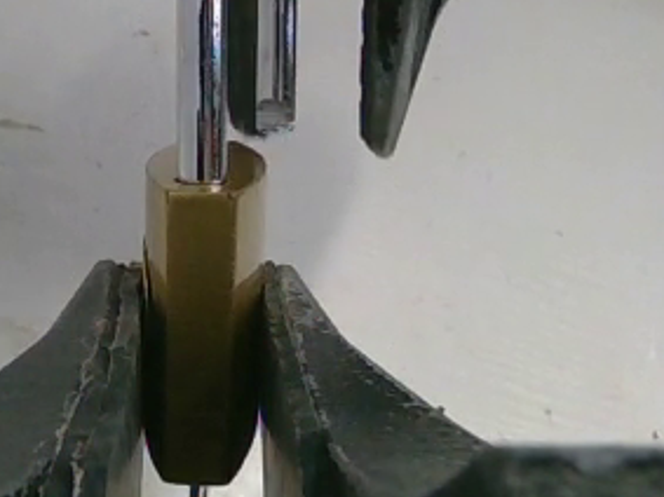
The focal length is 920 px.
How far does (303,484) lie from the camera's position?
73mm

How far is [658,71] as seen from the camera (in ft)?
1.136

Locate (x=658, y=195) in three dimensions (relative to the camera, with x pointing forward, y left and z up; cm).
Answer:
(30.9, -10.3, 1.8)

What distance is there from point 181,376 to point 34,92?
6.80 inches

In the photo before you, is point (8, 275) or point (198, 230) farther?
point (8, 275)

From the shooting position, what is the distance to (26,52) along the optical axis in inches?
10.69

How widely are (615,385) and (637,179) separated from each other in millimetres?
79

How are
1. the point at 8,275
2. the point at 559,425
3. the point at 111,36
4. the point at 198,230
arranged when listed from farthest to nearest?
the point at 111,36, the point at 559,425, the point at 8,275, the point at 198,230

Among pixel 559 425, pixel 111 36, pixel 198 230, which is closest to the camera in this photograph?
pixel 198 230

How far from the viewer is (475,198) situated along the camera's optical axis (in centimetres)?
28.7

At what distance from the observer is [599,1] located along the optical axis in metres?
0.362

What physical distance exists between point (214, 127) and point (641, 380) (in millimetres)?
186

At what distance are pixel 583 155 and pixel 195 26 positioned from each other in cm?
21.9

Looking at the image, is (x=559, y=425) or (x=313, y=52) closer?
(x=559, y=425)

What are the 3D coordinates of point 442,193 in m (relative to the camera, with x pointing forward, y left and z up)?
(0.285, -0.032, 0.017)

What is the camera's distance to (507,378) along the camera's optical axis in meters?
0.254

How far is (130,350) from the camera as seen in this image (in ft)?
0.342

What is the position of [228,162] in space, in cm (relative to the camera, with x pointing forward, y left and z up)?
(11.8, 1.3, 1.1)

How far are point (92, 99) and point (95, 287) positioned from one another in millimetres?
153

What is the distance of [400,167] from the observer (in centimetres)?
28.6

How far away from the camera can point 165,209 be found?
0.370ft

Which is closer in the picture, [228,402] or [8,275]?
[228,402]

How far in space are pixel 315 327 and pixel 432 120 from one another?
19.7 cm
